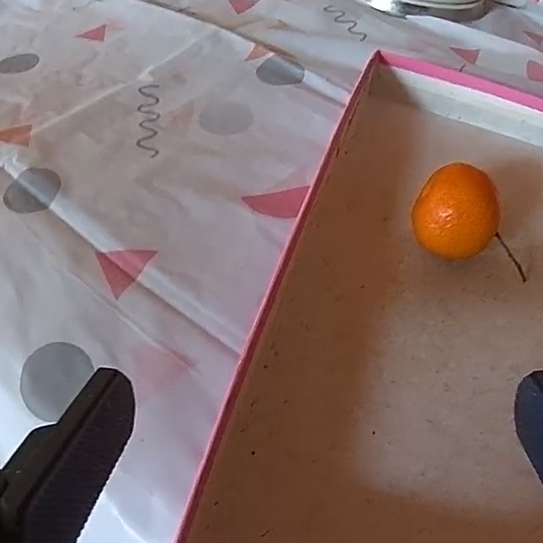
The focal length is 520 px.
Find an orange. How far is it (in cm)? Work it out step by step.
Pixel: (455, 213)
Edges: (455, 162), (455, 258)
Apparent size = 258 - 162 = 96 px
Physical size ~ 4.0 cm
Depth = focal length * physical size / apparent size = 520 * 4.0 / 96 = 21.7 cm
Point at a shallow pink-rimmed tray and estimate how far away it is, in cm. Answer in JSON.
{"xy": [371, 528], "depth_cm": 14.5}
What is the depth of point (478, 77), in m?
0.326
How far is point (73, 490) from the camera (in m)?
0.071
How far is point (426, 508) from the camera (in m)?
0.151
